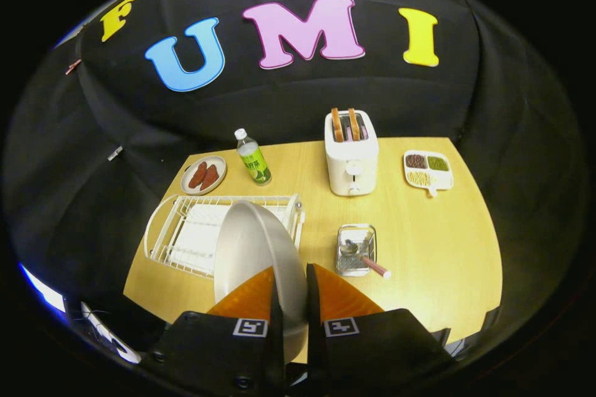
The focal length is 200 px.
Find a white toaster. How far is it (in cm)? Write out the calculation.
Pixel: (351, 154)
Edge pixels: (325, 153), (378, 150)
Size in the image = √((378 - 325)² + (153 - 150)²) = 53 px
True size ≈ 11.4 cm
Depth = focal length × true size / size in the image = 200 × 11.4 / 53 = 43.0 cm
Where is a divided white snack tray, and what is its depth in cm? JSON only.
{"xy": [428, 170], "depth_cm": 48.4}
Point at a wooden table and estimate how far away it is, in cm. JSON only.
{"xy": [441, 245], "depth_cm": 35.1}
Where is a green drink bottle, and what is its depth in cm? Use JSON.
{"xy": [253, 157], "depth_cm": 51.8}
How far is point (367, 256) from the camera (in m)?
0.352
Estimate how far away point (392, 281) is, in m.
0.331
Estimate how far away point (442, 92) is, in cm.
55.3
